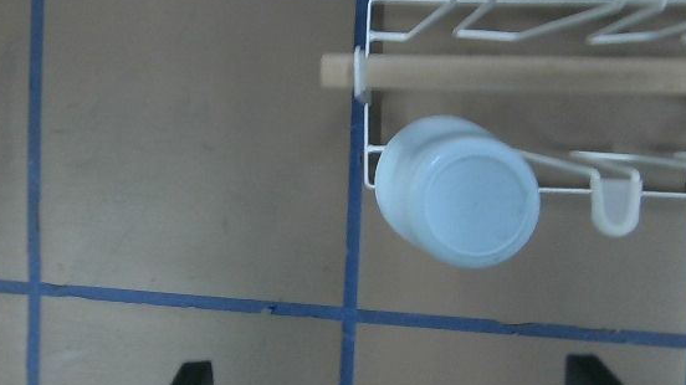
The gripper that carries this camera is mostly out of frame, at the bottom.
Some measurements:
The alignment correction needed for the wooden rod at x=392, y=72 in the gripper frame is 7 mm to the right and 85 mm up.
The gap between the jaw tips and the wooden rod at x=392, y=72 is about 116 mm.
